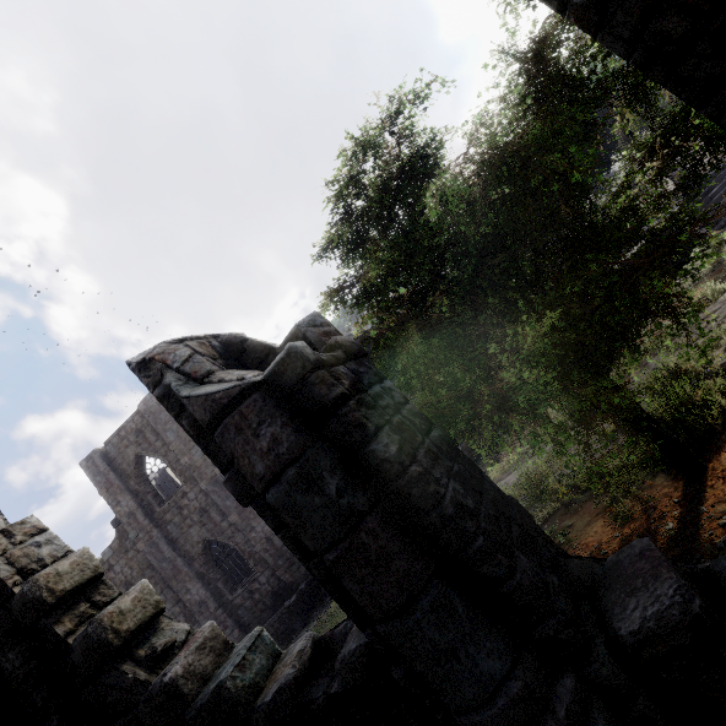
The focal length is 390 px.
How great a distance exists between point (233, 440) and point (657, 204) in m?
6.68

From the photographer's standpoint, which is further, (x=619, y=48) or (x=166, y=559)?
(x=166, y=559)

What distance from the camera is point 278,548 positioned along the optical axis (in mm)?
19774

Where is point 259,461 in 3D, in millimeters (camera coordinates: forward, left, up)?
(2827, 751, -713)

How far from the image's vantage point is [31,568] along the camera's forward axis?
5032 mm

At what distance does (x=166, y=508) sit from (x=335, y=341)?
21.5 metres

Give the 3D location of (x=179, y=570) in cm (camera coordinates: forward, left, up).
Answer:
(2026, 952, -1077)

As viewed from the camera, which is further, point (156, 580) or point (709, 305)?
point (156, 580)

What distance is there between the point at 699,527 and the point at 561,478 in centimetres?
396

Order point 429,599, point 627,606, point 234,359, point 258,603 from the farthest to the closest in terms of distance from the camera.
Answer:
1. point 258,603
2. point 234,359
3. point 627,606
4. point 429,599

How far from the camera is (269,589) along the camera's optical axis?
65.5ft

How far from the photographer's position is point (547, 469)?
33.9 feet

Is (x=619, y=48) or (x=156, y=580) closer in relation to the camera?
(x=619, y=48)

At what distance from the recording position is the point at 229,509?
20.2 m

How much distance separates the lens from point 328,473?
2.81 m

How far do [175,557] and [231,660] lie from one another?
19.3 meters

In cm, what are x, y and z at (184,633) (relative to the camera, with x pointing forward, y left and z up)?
(484, 221, -335)

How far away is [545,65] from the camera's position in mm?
4568

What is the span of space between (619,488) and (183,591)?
21111 mm

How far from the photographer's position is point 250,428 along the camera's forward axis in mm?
2880

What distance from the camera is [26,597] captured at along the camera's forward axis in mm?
4647

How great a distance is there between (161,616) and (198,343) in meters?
3.69

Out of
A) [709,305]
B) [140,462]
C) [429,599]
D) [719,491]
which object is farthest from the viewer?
[140,462]
